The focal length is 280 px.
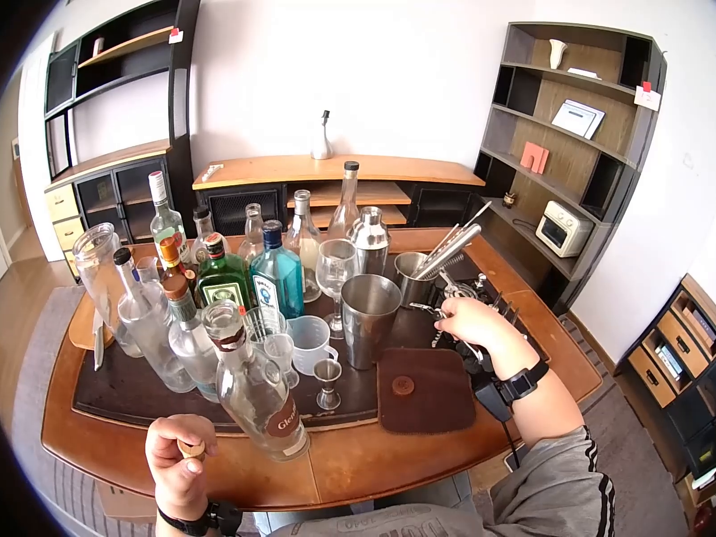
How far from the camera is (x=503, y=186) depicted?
1969 mm

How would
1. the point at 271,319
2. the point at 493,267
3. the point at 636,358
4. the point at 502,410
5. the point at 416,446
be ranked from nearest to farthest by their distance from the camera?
1. the point at 502,410
2. the point at 416,446
3. the point at 271,319
4. the point at 493,267
5. the point at 636,358

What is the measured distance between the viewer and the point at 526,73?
133.3cm

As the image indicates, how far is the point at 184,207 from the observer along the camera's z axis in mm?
1426

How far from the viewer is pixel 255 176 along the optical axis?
4.417ft

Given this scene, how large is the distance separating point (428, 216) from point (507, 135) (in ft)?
3.636

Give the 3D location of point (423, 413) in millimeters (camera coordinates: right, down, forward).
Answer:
(104, 246, 411)

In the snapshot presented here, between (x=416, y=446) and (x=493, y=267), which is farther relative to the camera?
(x=493, y=267)

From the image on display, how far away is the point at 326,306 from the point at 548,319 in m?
0.590

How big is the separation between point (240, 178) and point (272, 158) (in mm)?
323

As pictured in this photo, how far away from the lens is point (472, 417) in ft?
1.342

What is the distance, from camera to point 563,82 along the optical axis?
1124mm

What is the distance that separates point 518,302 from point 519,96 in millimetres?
1778

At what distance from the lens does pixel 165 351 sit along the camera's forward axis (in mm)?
362

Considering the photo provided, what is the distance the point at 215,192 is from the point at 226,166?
0.726 feet

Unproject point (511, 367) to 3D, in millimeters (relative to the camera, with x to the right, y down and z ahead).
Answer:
(212, 142, 325)

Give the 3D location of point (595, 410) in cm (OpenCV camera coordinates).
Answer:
(152.1, 97.7, 111.3)

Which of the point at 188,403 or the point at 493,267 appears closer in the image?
the point at 188,403

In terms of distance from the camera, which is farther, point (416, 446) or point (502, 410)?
point (416, 446)

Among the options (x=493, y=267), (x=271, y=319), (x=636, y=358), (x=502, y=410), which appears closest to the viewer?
(x=502, y=410)

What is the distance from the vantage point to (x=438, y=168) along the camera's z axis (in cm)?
161.5

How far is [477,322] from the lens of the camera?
14.53 inches

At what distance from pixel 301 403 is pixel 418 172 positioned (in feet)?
5.012
